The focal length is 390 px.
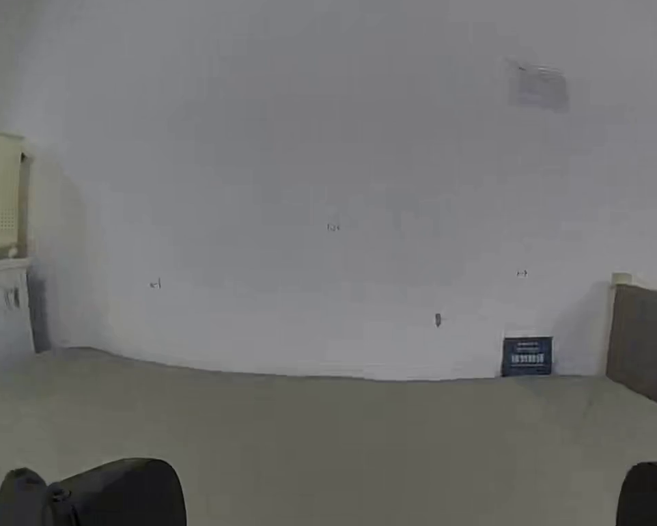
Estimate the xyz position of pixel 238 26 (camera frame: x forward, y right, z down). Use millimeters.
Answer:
(1211, -355, -826)

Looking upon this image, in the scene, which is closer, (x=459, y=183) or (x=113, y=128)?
(x=459, y=183)

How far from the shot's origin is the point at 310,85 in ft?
3.910

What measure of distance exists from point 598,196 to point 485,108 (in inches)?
19.33

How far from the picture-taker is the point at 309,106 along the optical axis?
119.7 cm

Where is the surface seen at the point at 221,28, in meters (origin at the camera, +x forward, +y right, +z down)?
(1.220, -0.418, -0.829)

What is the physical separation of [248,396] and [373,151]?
0.810 m

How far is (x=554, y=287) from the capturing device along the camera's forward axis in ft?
3.666

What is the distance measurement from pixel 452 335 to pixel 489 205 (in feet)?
1.426

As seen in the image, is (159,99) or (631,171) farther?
(159,99)

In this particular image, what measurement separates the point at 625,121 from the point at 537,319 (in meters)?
0.797

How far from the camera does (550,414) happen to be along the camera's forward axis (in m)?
0.797

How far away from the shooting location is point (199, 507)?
1.753 feet

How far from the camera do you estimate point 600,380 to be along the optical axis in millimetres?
953

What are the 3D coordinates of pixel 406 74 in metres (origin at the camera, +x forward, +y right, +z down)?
(1.146, 0.229, -0.611)

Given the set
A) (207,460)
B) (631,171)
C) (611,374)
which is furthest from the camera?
(631,171)

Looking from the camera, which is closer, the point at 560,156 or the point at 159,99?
the point at 560,156

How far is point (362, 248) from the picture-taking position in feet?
3.942

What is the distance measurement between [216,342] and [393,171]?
808mm

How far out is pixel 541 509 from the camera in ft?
1.548

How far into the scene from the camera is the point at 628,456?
0.539 metres

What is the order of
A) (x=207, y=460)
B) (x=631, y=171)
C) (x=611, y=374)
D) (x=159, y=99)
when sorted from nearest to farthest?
(x=207, y=460)
(x=611, y=374)
(x=631, y=171)
(x=159, y=99)

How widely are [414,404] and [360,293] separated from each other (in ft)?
1.311
